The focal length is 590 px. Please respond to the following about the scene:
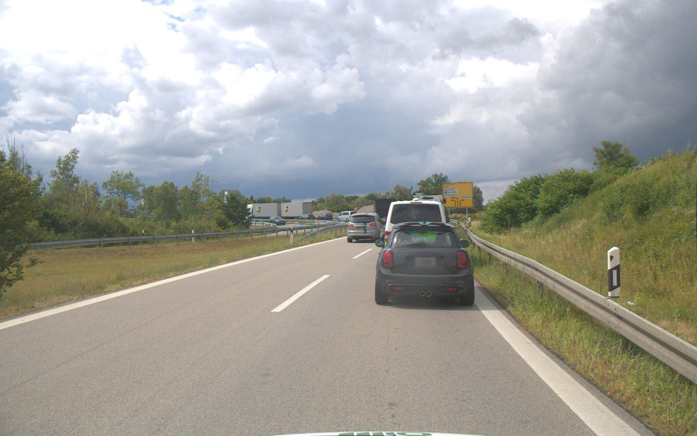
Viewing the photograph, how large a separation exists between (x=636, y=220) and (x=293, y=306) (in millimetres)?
16483

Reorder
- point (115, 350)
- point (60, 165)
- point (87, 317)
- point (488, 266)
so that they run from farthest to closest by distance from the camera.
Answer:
1. point (60, 165)
2. point (488, 266)
3. point (87, 317)
4. point (115, 350)

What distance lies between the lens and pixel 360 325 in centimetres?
828

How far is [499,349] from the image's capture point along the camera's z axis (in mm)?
6822

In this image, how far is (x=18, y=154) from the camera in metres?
60.6

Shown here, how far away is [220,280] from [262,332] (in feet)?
22.2

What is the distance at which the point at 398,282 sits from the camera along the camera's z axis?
9989 millimetres

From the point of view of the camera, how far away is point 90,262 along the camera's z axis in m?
35.3

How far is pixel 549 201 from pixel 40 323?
44.2m

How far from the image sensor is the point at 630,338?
256 inches

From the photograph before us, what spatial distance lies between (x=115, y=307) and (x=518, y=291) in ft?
23.5

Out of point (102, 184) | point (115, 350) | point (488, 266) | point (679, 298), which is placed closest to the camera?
point (115, 350)

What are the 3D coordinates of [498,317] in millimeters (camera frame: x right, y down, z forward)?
(2211, 1501, 9007)

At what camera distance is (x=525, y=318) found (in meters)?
8.79

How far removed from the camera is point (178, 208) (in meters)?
78.1

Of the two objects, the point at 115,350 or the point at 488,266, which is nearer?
the point at 115,350

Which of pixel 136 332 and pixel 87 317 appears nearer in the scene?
pixel 136 332

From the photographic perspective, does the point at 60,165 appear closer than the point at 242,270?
No

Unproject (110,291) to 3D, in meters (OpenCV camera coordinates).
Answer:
(-5.05, 1.51, 12.16)

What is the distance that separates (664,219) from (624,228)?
1.84 m

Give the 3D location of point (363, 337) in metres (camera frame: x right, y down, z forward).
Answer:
(0.12, 1.50, 7.49)

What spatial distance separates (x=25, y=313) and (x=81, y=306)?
37.4 inches

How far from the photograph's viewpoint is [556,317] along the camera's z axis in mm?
8545
